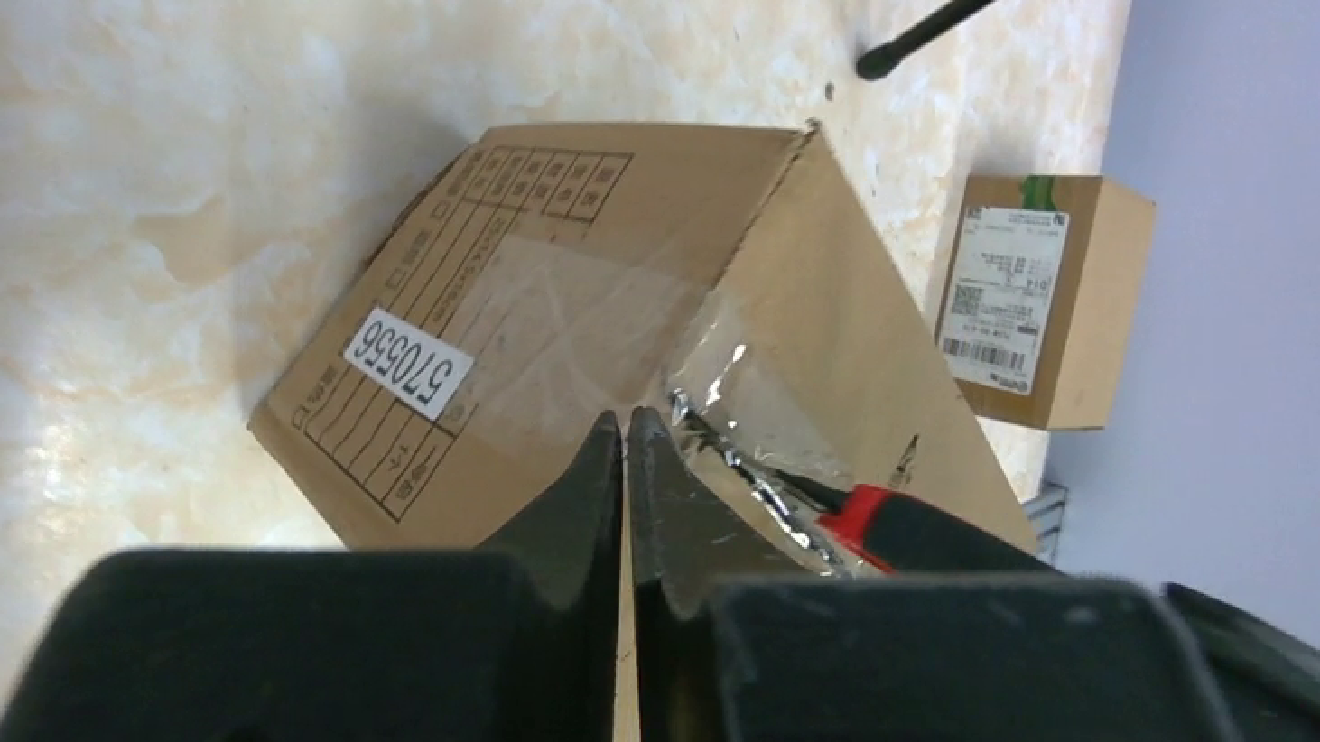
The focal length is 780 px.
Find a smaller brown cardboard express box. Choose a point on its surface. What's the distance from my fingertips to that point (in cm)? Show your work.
Where the fingertips would meet: pixel (630, 426), depth ≈ 14.9 cm
Smaller brown cardboard express box: pixel (1050, 248), depth ≈ 54.2 cm
Ahead = object depth − fingertip depth = 54.2 − 14.9 = 39.3 cm
Right of the fingertips ≈ 29.3 cm
Down from the fingertips ≈ -7.3 cm
Distance = √(ahead² + right² + down²) = √(39.3² + 29.3² + (-7.3)²) = 49.6 cm
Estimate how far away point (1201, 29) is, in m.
0.723
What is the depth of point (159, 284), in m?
0.265
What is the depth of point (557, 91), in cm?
34.9
